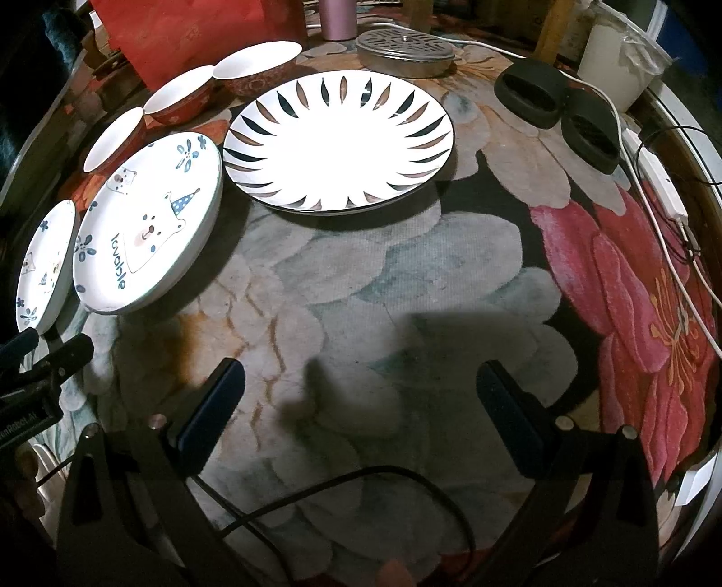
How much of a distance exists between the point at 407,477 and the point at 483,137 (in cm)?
30.7

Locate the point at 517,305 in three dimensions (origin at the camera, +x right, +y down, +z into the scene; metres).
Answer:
(0.117, 0.012, 0.178)

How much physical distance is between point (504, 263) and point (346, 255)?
4.69 inches

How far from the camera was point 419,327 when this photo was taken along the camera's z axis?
0.175 metres

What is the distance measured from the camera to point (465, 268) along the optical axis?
0.188m

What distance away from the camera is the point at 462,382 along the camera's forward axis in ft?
0.531

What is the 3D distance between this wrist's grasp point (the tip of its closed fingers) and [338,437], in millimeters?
61

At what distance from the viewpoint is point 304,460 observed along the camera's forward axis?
147mm

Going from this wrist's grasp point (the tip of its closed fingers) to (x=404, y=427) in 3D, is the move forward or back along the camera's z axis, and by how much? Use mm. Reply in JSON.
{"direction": "forward", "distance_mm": 24}

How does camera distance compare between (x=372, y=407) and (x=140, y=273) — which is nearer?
(x=372, y=407)

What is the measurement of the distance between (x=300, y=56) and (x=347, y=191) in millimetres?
315

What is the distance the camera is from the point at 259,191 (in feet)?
0.630

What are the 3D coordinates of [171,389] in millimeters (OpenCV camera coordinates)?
(-136, 75, 162)

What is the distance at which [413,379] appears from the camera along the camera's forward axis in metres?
0.164

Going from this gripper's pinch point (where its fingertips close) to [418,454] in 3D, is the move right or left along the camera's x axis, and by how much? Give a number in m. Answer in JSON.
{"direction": "right", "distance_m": 0.037}

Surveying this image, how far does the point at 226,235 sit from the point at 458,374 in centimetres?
19.9

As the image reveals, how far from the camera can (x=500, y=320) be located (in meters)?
0.174

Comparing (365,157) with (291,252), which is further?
(365,157)

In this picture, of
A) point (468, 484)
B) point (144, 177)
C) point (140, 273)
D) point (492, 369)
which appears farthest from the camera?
point (144, 177)

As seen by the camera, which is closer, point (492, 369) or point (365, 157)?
point (492, 369)

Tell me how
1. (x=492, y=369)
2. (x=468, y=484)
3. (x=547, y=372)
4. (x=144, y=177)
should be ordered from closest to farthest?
(x=492, y=369), (x=468, y=484), (x=547, y=372), (x=144, y=177)

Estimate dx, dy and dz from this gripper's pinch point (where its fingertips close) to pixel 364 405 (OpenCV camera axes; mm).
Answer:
(4, 35, 30)

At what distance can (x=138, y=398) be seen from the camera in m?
0.158

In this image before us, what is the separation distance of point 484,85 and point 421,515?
1.547 feet

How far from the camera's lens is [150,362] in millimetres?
168

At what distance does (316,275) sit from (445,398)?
0.388 feet

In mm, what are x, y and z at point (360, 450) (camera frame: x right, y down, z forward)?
(2, 99, 149)
